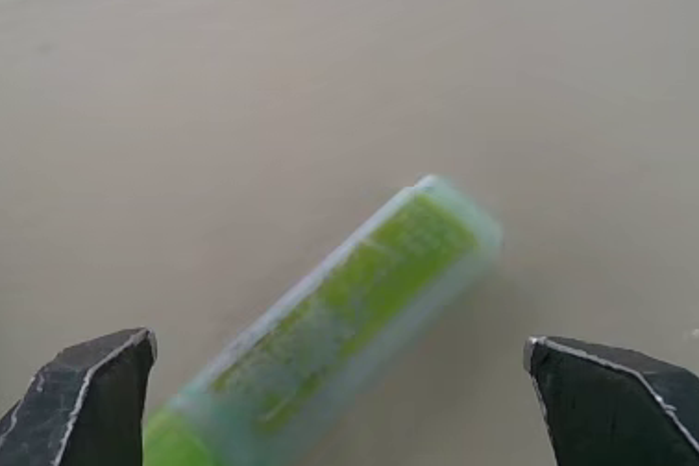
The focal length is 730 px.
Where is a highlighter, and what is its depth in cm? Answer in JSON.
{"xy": [306, 378], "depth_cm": 13.6}
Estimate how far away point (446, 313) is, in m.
0.150
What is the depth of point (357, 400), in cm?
14.5
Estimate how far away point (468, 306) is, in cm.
15.0
